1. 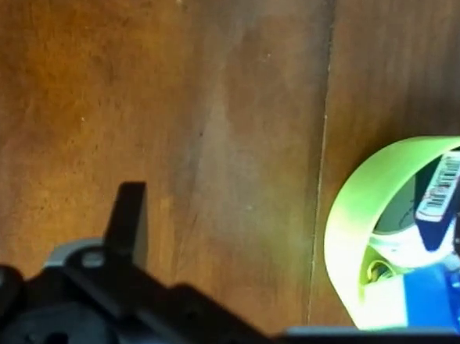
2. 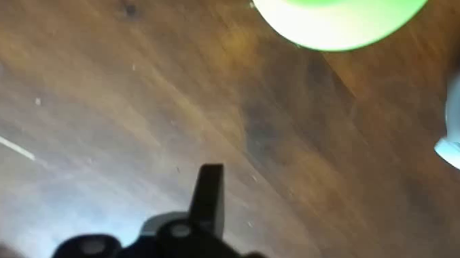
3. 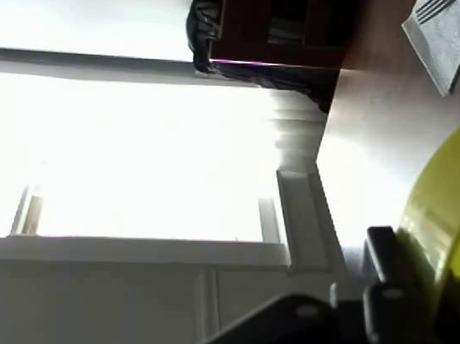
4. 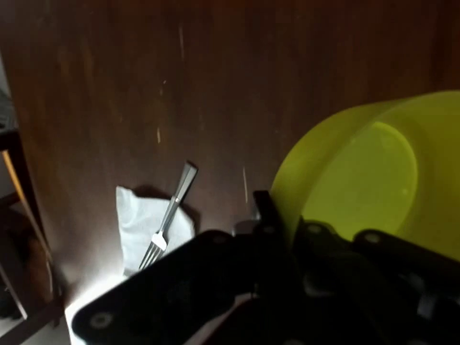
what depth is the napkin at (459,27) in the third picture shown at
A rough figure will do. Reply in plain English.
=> The depth is 0.59 m.
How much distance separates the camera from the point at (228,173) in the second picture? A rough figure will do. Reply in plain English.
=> The depth is 0.38 m.
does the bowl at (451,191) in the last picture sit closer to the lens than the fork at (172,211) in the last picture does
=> yes
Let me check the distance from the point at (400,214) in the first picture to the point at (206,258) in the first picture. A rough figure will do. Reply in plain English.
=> Estimated: 0.09 m.
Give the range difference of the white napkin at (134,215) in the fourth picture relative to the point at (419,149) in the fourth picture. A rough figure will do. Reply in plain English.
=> Just about 0.34 m.
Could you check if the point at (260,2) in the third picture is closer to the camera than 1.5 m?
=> yes
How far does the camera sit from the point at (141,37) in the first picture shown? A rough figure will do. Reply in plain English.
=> The camera is 0.23 m from the point at (141,37) in the first picture shown.
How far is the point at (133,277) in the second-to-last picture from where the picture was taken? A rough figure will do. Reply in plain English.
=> The point at (133,277) in the second-to-last picture sits about 1.67 m away.
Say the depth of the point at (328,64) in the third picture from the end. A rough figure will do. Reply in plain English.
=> 0.35 m.
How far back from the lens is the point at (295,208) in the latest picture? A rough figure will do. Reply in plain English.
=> 0.13 m.
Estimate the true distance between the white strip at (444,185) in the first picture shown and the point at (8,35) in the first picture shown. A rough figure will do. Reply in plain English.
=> It's about 0.19 m.
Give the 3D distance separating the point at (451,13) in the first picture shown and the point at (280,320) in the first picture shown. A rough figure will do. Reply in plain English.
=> It's about 0.18 m.
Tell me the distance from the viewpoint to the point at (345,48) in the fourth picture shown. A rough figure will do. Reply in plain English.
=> Around 0.33 m.
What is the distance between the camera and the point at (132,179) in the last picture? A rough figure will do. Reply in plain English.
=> About 0.51 m.
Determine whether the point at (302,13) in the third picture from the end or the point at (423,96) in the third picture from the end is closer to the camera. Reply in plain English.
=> Pretty sure it's the point at (302,13) in the third picture from the end.
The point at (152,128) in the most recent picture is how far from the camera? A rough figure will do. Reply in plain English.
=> I'd say 0.46 m.
